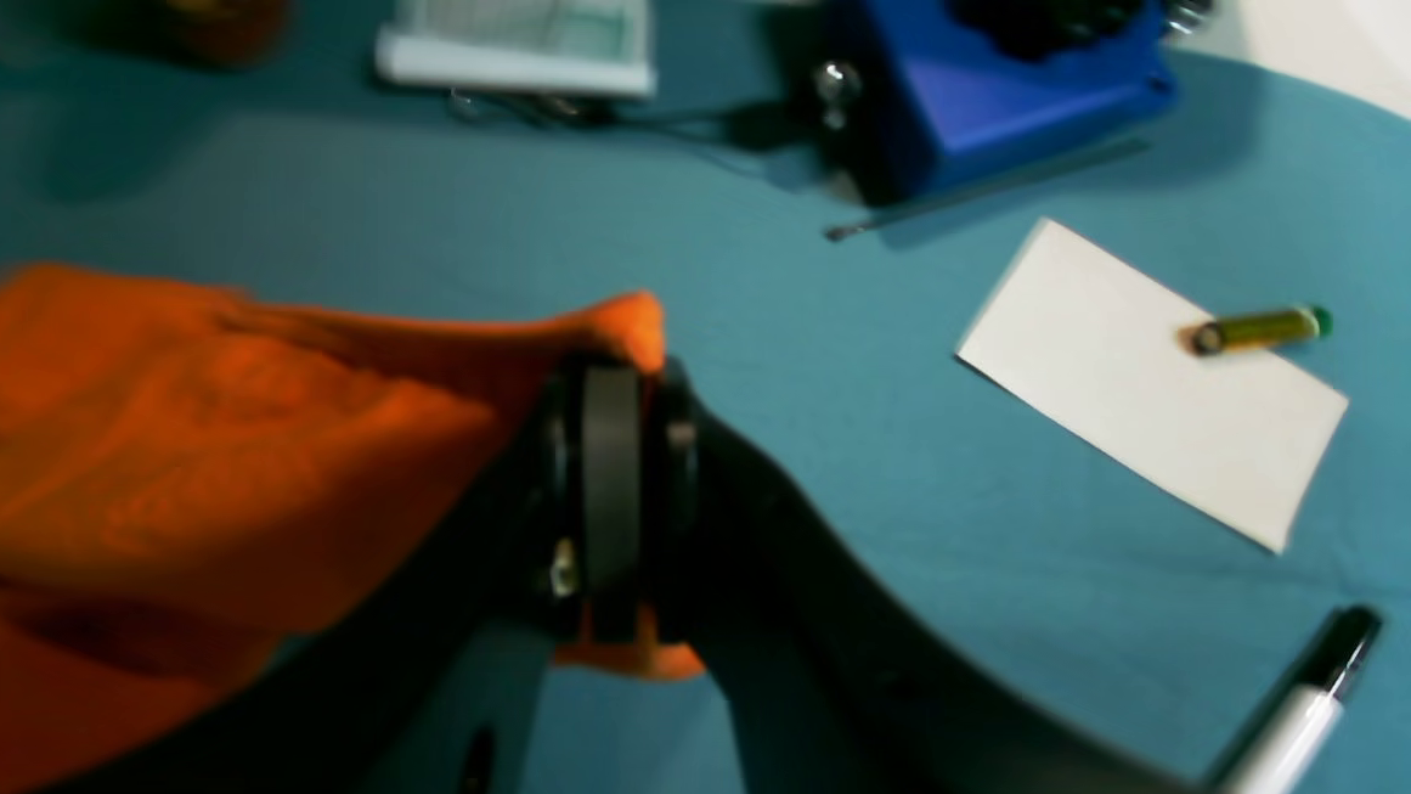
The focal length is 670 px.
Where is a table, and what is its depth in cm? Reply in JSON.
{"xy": [887, 488], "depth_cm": 26.1}
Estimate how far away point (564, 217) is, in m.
0.285
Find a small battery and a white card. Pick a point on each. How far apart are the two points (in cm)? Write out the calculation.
Small battery: pixel (1253, 328), depth ≈ 26.1 cm
White card: pixel (1149, 376), depth ≈ 26.9 cm
Difference in the image plane ≈ 4.1 cm
Depth difference = 26.9 - 26.1 = 0.8 cm
Total distance = √(difference in the image plane² + depth difference²) = √(4.1² + 0.8²) = 4.2 cm
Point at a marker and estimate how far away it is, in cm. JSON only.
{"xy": [1297, 718], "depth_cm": 22.9}
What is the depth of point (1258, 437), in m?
0.262
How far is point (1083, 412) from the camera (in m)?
0.266
